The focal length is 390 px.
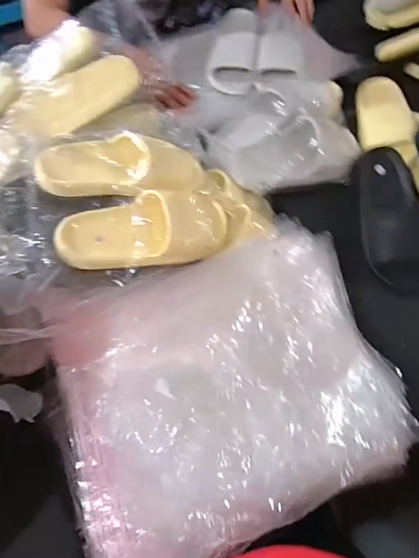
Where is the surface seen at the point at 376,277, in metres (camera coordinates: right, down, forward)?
(0.285, -0.004, 0.658)

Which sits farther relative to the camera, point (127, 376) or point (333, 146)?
point (333, 146)

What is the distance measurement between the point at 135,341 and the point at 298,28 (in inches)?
30.93

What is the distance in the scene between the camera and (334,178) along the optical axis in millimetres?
697

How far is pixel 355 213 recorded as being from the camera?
69.8cm

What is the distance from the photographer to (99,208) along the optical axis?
53.1cm

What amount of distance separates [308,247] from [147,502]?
38.5 centimetres

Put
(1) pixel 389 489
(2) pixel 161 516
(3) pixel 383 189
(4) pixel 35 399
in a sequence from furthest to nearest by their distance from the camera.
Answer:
(1) pixel 389 489, (3) pixel 383 189, (4) pixel 35 399, (2) pixel 161 516

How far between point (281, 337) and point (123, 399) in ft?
0.760

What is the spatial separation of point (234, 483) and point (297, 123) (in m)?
0.565

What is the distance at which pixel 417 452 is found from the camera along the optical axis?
2.481ft

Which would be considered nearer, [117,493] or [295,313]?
[117,493]

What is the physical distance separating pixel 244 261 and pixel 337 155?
0.307 metres

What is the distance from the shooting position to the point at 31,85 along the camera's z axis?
0.690 metres

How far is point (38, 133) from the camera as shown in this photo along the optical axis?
65.4 cm

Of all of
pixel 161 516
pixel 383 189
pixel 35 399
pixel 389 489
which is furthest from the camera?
pixel 389 489

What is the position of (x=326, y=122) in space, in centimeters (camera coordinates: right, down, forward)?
(21.3, -28.6, 69.6)

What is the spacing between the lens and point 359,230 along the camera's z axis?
0.686m

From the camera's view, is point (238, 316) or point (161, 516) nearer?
point (161, 516)

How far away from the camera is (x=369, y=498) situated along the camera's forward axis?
808 millimetres

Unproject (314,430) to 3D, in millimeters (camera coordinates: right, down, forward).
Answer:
(137, 196, 506)

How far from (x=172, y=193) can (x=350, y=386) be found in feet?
1.180

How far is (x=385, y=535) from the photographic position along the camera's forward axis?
769 mm
